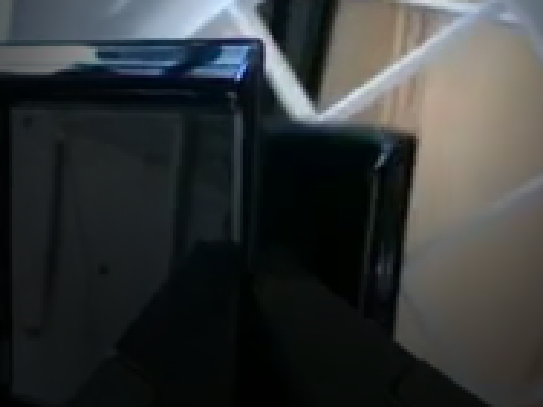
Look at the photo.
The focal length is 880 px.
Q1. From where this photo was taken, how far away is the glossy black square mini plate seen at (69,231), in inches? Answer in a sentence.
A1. The depth is 4.9 inches.

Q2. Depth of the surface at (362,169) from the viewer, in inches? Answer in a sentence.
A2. The surface at (362,169) sits about 4.6 inches away.

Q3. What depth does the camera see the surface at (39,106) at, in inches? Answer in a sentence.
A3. The camera is 4.7 inches from the surface at (39,106).

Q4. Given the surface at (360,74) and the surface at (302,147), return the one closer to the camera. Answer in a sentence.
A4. That's the surface at (302,147).

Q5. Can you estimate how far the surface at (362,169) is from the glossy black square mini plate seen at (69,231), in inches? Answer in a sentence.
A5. I get 1.7 inches.

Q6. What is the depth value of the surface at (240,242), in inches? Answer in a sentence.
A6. It's roughly 4.2 inches from the lens.

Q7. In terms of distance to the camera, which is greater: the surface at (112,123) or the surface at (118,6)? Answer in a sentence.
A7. The surface at (118,6) is the more distant one.

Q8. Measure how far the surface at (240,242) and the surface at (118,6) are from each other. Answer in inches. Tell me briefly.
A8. Straight line: 2.3 inches.

